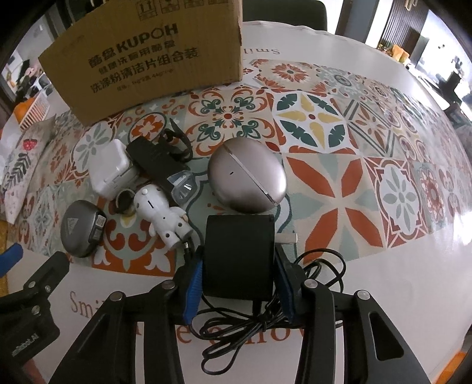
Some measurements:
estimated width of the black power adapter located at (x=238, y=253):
1.6 inches
